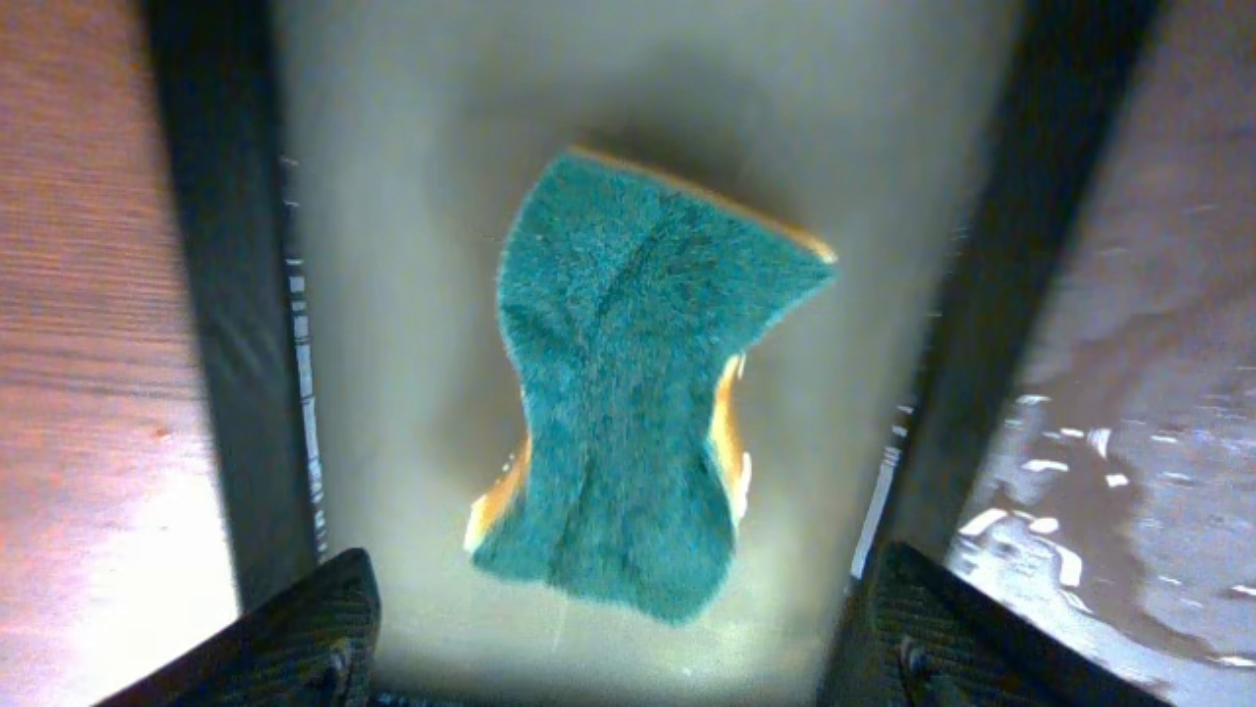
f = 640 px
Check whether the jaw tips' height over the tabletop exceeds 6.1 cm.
Yes
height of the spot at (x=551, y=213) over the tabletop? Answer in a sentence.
Its height is 2.8 cm.
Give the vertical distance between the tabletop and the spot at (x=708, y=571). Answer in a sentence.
It's 2.8 cm up.
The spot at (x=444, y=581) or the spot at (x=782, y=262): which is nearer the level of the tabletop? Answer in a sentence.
It's the spot at (x=444, y=581).
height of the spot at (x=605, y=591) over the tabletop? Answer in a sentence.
Its height is 2.8 cm.
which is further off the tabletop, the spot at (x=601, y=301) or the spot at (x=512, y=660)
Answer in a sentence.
It's the spot at (x=601, y=301).
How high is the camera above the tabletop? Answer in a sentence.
The camera is at 16.7 cm.
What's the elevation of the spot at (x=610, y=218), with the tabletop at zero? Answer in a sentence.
Its height is 2.8 cm.
